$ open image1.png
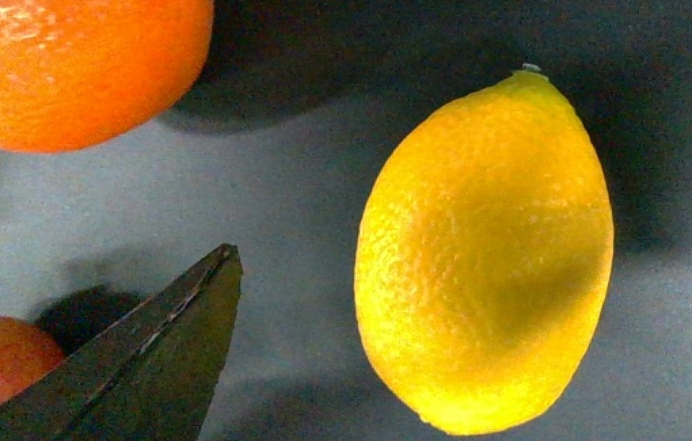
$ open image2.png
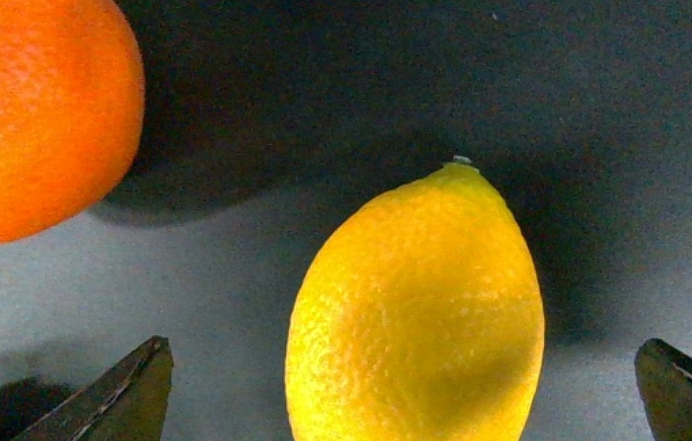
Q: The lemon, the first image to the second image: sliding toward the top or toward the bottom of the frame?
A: toward the bottom
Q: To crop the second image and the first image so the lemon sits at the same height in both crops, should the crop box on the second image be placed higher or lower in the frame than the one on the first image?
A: lower
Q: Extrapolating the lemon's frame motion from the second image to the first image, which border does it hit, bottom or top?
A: top
